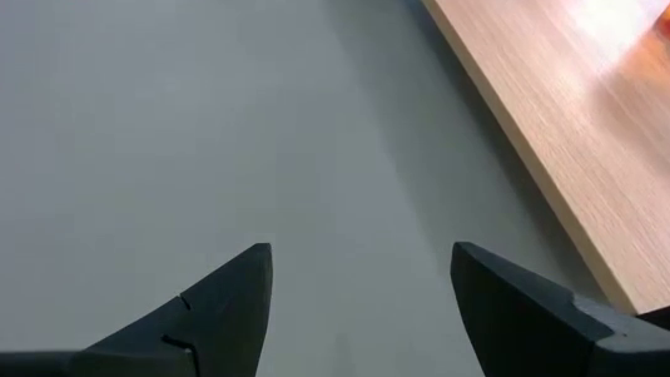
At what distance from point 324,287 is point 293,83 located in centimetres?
15.2

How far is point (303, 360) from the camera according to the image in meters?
0.203

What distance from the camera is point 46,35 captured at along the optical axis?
31.3 cm

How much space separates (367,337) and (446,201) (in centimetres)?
9.6

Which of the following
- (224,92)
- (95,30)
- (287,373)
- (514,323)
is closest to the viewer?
(514,323)

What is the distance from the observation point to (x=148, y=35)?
0.316 m

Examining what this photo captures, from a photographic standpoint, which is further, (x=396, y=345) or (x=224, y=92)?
(x=224, y=92)

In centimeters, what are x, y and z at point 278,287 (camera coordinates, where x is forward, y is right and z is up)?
(22.1, -3.1, -5.4)

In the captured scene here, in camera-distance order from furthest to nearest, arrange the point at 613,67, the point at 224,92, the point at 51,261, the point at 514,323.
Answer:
the point at 224,92 → the point at 613,67 → the point at 51,261 → the point at 514,323

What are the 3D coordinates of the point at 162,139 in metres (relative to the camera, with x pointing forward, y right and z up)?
(0.267, -0.114, 0.032)

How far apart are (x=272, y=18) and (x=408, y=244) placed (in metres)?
0.215

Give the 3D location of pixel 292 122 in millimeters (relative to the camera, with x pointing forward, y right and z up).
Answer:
(278, -29, 45)

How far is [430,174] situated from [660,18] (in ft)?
0.600

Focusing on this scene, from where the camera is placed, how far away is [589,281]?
22.6cm

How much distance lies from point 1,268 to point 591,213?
1.028ft

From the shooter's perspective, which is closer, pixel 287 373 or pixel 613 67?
pixel 287 373

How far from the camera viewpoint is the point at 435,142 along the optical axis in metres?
0.272

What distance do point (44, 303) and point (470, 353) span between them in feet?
0.741

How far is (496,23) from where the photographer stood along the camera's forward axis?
264mm

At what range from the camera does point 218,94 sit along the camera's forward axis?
0.944ft

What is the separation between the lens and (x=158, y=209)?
0.242 metres

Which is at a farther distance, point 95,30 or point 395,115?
point 95,30

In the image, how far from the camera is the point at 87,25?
1.049 ft
